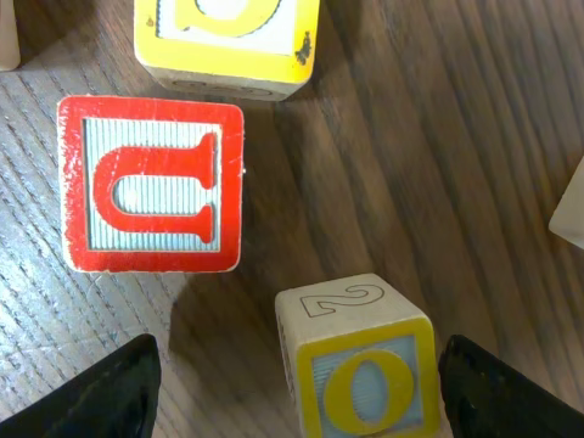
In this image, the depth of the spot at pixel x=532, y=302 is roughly 121 mm.
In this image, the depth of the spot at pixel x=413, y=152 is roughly 106 mm.
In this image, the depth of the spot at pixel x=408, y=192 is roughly 108 mm.
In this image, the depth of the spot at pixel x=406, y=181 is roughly 107 mm.
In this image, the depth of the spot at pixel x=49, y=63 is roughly 88 mm.
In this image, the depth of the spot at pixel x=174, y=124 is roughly 67 mm.
